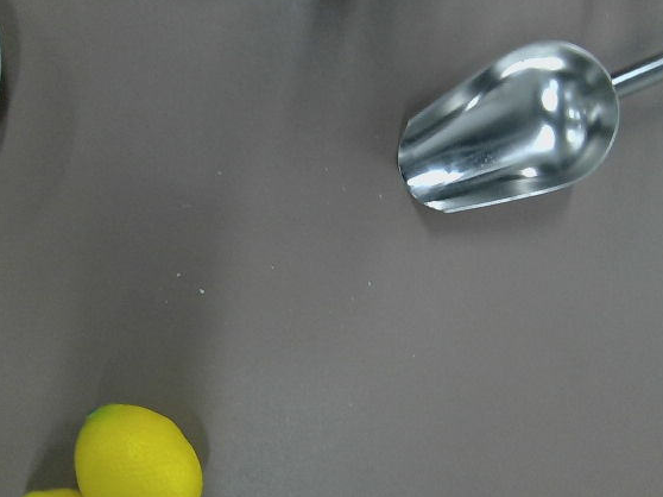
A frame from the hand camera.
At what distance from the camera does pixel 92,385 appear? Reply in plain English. Depth: 37.2 centimeters.
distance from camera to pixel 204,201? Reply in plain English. About 38.1 centimeters.
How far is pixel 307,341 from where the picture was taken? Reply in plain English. Around 38.6 centimeters.
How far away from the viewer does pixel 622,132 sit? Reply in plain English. Maybe 40.8 centimeters.
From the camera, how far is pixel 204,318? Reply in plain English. The depth is 38.0 centimeters.
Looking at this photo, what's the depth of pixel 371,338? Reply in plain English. I'd say 39.0 centimeters.
